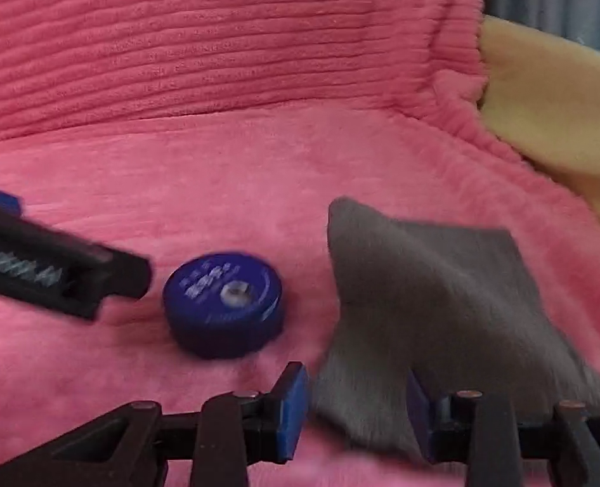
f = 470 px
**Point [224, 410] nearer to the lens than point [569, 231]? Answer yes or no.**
Yes

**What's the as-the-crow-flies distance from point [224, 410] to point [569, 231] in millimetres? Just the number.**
321

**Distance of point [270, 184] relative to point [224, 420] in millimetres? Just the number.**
329

